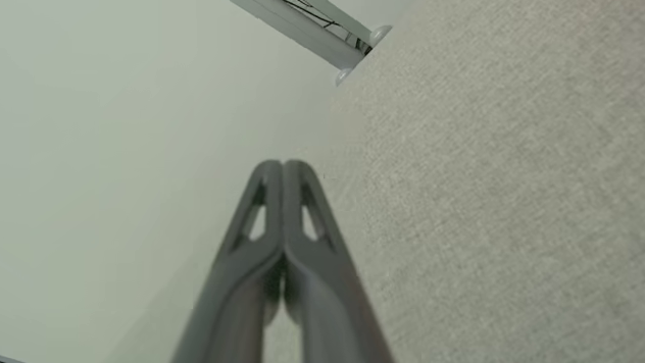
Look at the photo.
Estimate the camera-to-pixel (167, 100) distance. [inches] 28.6in
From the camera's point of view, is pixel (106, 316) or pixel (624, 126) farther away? pixel (106, 316)
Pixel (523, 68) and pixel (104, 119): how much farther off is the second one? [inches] 20.0in
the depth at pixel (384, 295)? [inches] 9.4in
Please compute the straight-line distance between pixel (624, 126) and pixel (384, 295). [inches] 4.7in
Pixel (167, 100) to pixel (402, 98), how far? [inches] 20.0in
